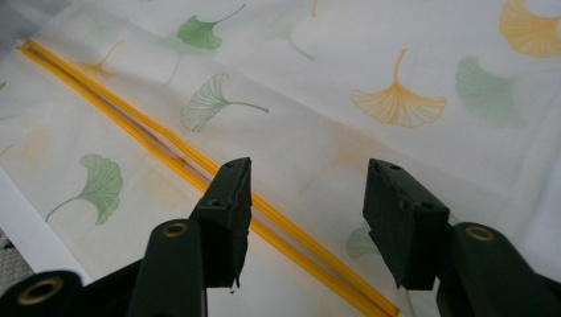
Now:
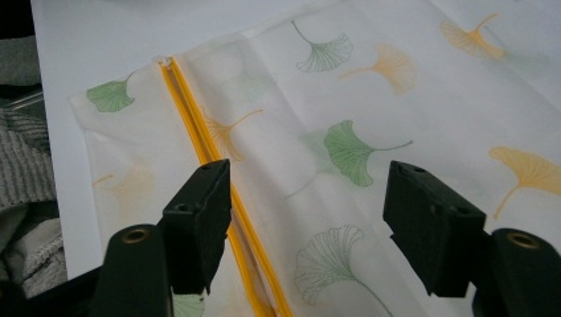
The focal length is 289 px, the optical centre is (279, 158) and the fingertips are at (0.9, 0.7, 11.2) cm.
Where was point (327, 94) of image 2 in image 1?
[169, 7]
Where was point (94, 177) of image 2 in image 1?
out of view
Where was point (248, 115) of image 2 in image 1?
[112, 49]
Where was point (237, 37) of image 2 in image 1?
[82, 5]
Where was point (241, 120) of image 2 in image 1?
[108, 55]
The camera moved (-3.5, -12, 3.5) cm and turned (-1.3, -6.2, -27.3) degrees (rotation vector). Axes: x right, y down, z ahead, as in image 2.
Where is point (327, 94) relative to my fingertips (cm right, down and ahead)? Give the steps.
Same point in image 1: (169, 7)
Lens distortion: small
Without the rotation = (169, 7) rotated by (1.3, 6.2, 27.3) degrees = (282, -24)
Parallax in y = -24 - 94 = -118 px
Pixels from centre = -24 - 158 = -182 px
Depth = (focal length * move down - pixels from centre * move ahead) / parallax = (289 * (-12) - (-182) * 3.5) / (-118) = (-3468 - (-637)) / (-118) = -2831 / (-118) = 24.0 cm
Right of the camera = (x - centre x) * depth / focal length = (327 - 279) * 24.0 / 289 = 4.0 cm
Down from the camera = (y - centre y) * depth / focal length = (94 - 158) * 24.0 / 289 = -5.3 cm
Offset = (right, down, depth) - fingertips = (4.0, -5.3, 24.0) - (0.9, 0.7, 11.2) = (3.1, -6.0, 12.8) cm
Between the fingers? no
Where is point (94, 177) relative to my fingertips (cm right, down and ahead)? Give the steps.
Same point in image 1: out of view, so can't triangulate
Depth by eye ~ 21.5 cm
Right of the camera = (x - centre x) * depth / focal length = (94 - 279) * 21.5 / 289 = -13.8 cm
Down from the camera = (y - centre y) * depth / focal length = (177 - 158) * 21.5 / 289 = 1.4 cm
Offset = (right, down, depth) - fingertips = (-13.8, 1.4, 21.5) - (0.9, 0.7, 11.2) = (-14.7, 0.7, 10.3) cm
Between the fingers? no
